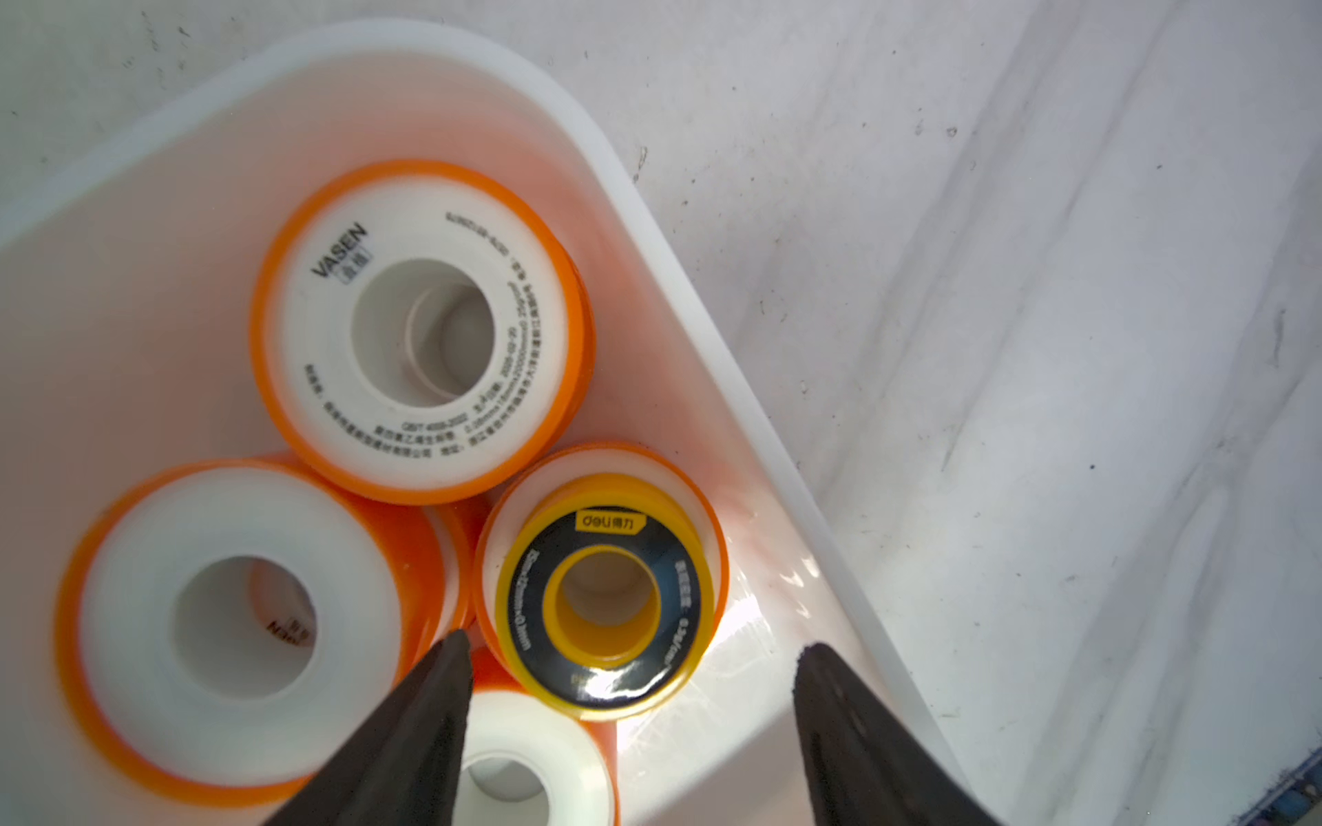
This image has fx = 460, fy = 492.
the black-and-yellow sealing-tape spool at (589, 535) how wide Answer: 5.4 centimetres.
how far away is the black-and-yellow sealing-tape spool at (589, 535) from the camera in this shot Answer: 11.5 centimetres.
